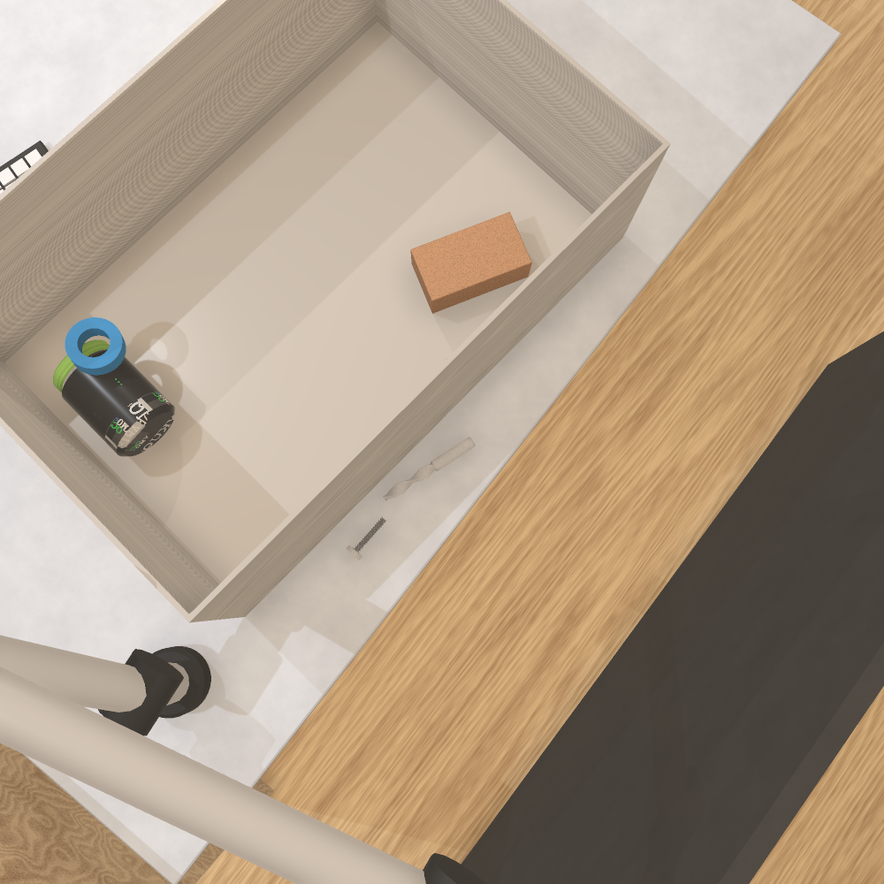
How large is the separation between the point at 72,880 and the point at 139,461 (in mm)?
441

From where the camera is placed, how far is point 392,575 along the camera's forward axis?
0.976m

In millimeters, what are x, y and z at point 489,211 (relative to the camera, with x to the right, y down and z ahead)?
(55, -266, 1044)

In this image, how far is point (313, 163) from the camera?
1053 mm

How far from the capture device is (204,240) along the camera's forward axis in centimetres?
103.7

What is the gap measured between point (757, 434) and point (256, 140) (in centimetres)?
115.0

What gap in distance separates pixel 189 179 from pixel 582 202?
1.471 feet

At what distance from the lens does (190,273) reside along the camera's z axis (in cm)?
103.0

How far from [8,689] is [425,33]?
0.797 metres

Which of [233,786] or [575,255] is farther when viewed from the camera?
[575,255]

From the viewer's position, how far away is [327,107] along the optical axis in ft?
3.496

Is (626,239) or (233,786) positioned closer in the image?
(233,786)

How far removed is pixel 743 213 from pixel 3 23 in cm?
137.7

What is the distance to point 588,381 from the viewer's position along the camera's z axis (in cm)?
179.0

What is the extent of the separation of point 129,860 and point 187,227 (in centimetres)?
74.1

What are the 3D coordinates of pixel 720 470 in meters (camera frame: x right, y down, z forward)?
(0.542, 0.056, 1.761)

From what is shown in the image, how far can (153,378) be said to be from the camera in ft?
3.312

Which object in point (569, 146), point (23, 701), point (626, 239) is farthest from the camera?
point (626, 239)

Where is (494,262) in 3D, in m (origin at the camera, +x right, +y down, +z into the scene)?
(0.057, -0.196, 0.985)

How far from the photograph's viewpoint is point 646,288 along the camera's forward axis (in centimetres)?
182.3

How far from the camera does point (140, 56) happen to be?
3.542 feet

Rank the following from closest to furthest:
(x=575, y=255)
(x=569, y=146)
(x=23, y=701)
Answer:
(x=23, y=701)
(x=575, y=255)
(x=569, y=146)
